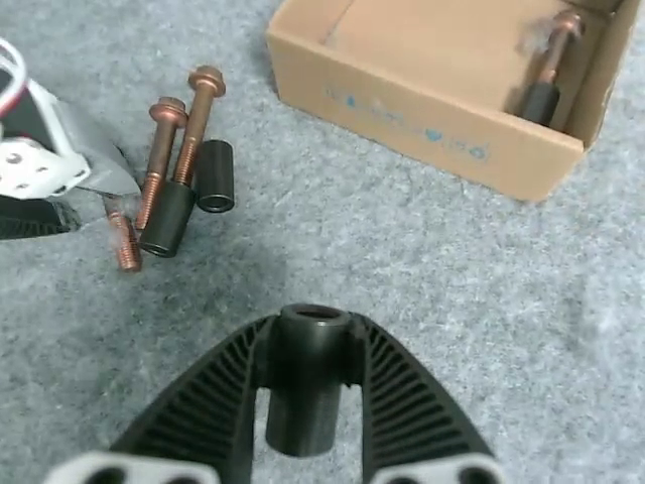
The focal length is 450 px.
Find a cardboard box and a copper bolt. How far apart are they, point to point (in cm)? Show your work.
Cardboard box: at (437, 108), depth ~ 19.8 cm
Copper bolt: at (168, 111), depth ~ 23.7 cm
Offset in the image plane ~ 13.2 cm
Depth offset = 23.7 - 19.8 = 3.9 cm
Distance = sqrt(offset in the image plane**2 + depth offset**2) = sqrt(13.2**2 + 3.9**2) = 13.8 cm
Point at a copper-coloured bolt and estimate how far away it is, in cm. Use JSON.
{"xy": [122, 237], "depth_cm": 21.8}
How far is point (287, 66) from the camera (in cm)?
22.4
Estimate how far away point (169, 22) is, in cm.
28.0
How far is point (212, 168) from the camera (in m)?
0.22
